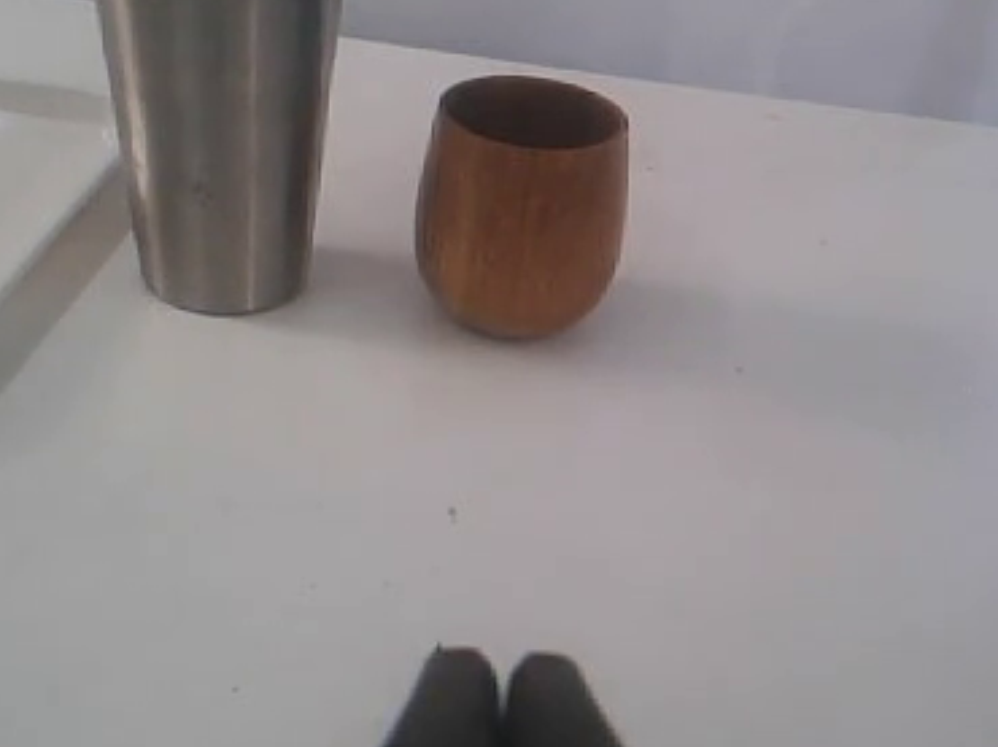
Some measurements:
Prompt: Wider than 5 cm? I mean the brown cup at [524, 192].
Response: yes

